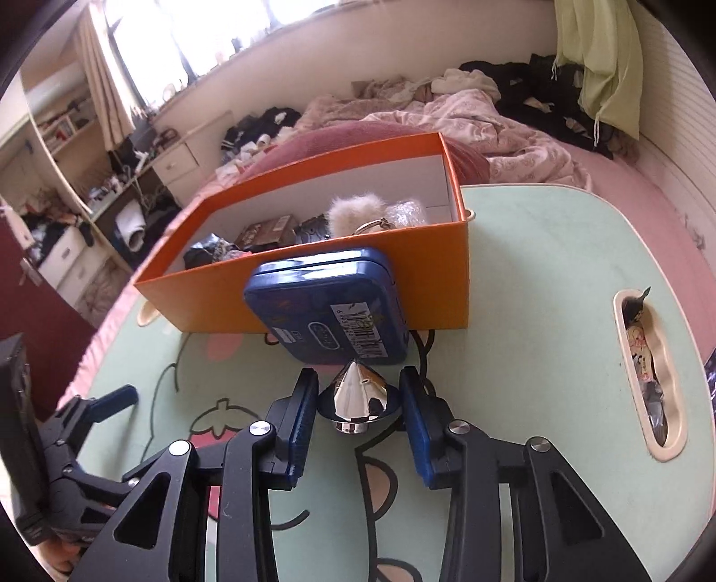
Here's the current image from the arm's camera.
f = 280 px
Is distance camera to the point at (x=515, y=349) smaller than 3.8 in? no
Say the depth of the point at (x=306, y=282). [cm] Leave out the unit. 10.0
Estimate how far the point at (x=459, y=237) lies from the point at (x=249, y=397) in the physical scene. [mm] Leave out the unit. 145
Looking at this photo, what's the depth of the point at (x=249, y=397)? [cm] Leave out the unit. 15.5
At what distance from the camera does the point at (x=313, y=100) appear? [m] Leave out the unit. 1.019
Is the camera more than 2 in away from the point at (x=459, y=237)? yes
